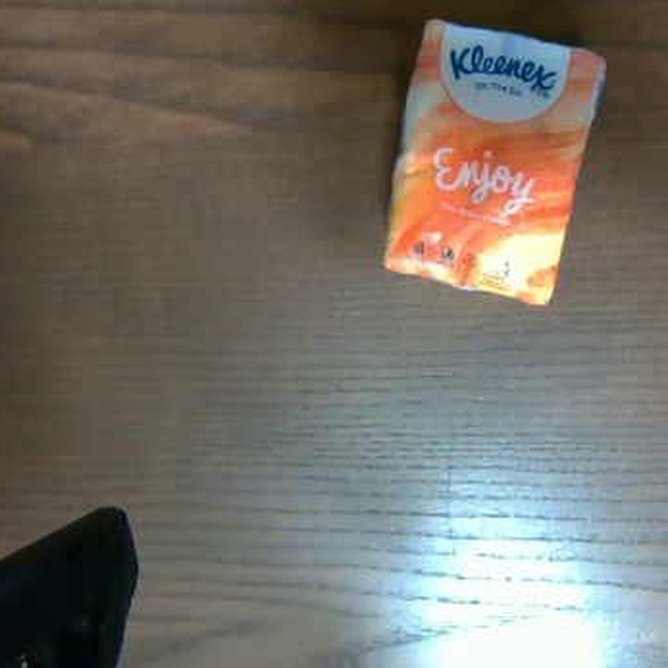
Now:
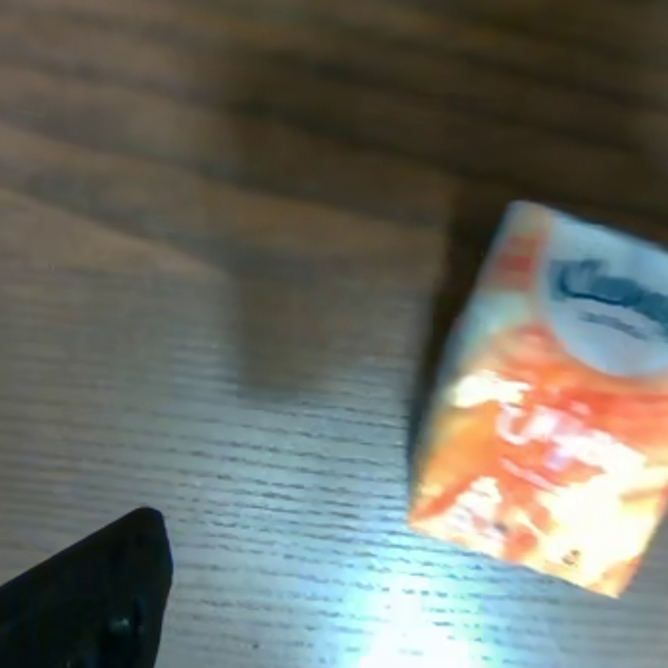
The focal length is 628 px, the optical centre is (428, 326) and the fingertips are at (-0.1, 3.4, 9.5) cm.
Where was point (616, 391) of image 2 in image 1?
[508, 135]
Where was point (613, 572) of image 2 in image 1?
[538, 279]
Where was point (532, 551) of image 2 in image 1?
[474, 268]
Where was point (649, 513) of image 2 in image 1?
[553, 225]
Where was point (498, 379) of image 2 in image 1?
[431, 148]
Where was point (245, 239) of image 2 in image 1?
[257, 102]
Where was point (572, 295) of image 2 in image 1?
[467, 72]
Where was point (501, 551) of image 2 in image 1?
[453, 273]
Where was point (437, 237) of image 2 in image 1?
[389, 78]
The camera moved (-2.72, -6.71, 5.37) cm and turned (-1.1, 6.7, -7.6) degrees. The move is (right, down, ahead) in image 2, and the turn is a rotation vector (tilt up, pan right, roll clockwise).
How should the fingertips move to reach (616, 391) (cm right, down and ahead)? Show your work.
Match in image 1: (508, 135)
Lens distortion: small
With the camera's turn undone = (508, 135) rotated by (1.1, -6.7, 7.6) degrees = (460, 131)
Parallax in y = 131 − 391 = -260 px
Pixels from centre = 131 − 326 = -195 px
Depth = (focal length × move down − pixels from centre × move ahead) ÷ parallax = (628 × (-6.71) − (-195) × 5.37) ÷ (-260) = (-4213.88 − (-1047.15)) ÷ (-260) = -3166.73 ÷ (-260) = 12.2 cm
Right of the camera = (x − centre x) × depth ÷ focal length = (616 − 428) × 12.2 ÷ 628 = 3.7 cm
Down from the camera = (y − centre y) × depth ÷ focal length = (391 − 326) × 12.2 ÷ 628 = 1.3 cm
Offset = (right, down, depth) − fingertips = (3.7, 1.3, 12.2) − (-0.1, 3.4, 9.5) = (3.8, -2.1, 2.7) cm
Would the fingertips close on that exact spot? no
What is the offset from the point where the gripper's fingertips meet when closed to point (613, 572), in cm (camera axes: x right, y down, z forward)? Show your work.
Match in image 1: (538, 279)
Lens distortion: small
With the camera's turn undone = (538, 279) rotated by (1.1, -6.7, 7.6) degrees = (470, 278)
Parallax in y = 278 − 572 = -294 px
Pixels from centre = 278 − 326 = -48 px
Depth = (focal length × move down − pixels from centre × move ahead) ÷ parallax = (628 × (-6.71) − (-48) × 5.37) ÷ (-294) = (-4213.88 − (-257.76)) ÷ (-294) = -3956.12 ÷ (-294) = 13.5 cm
Right of the camera = (x − centre x) × depth ÷ focal length = (613 − 428) × 13.5 ÷ 628 = 4.0 cm
Down from the camera = (y − centre y) × depth ÷ focal length = (572 − 326) × 13.5 ÷ 628 = 5.3 cm
Offset = (right, down, depth) − fingertips = (4.0, 5.3, 13.5) − (-0.1, 3.4, 9.5) = (4.1, 1.9, 4.0) cm
Would the fingertips close on that exact spot? no
